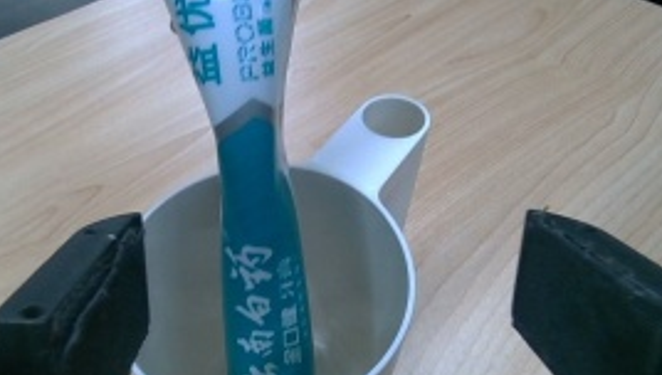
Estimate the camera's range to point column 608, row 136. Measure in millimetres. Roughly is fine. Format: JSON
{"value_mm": 312}
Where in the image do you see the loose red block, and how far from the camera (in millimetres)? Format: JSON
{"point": null, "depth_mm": null}
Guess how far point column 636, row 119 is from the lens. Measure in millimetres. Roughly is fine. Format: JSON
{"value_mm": 323}
